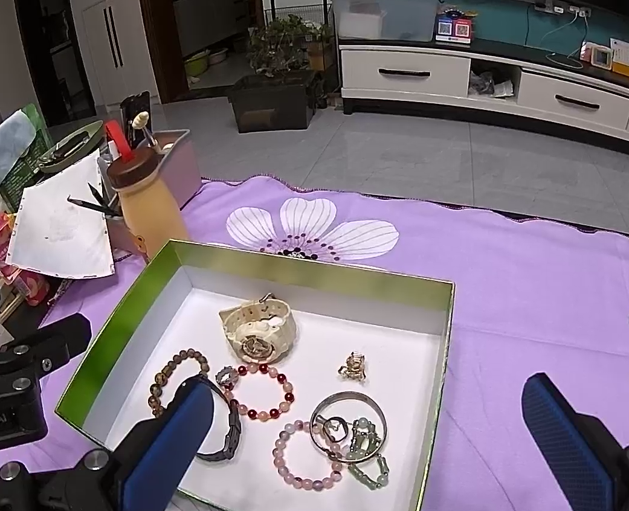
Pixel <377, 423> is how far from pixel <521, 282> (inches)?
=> 8.6 inches
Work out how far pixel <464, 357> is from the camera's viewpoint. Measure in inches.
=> 11.8 inches
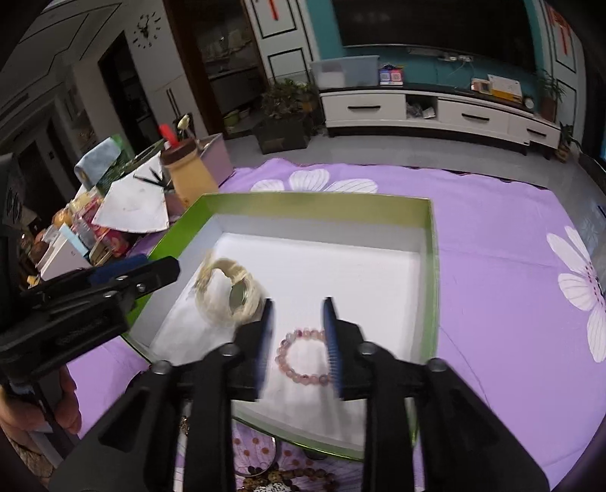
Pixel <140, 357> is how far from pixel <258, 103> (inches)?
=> 152.9 inches
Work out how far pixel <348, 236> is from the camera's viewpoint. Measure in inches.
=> 10.0 inches
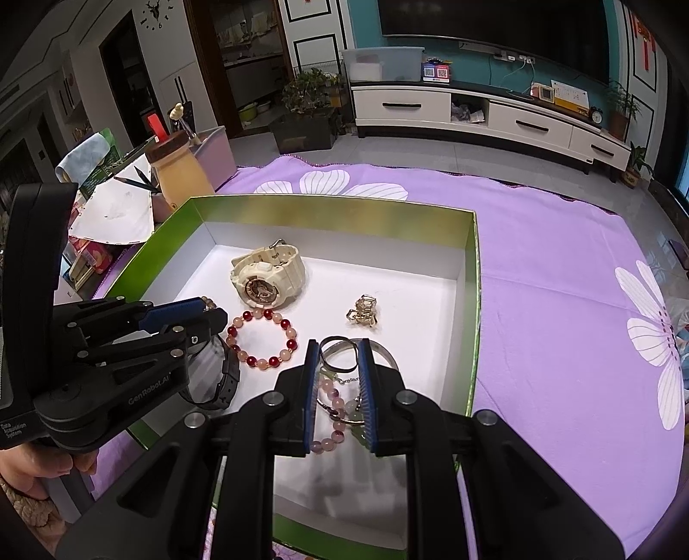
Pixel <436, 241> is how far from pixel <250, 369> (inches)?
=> 6.7 inches
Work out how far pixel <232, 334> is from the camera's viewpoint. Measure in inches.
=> 8.1 inches
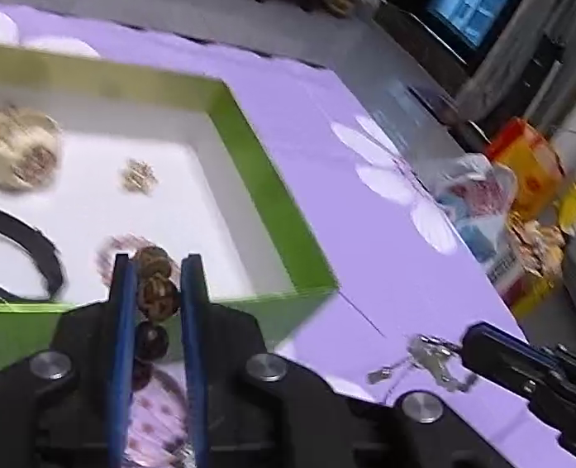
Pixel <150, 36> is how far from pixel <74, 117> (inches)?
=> 9.1 inches
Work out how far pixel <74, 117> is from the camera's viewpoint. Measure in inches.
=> 14.0 inches
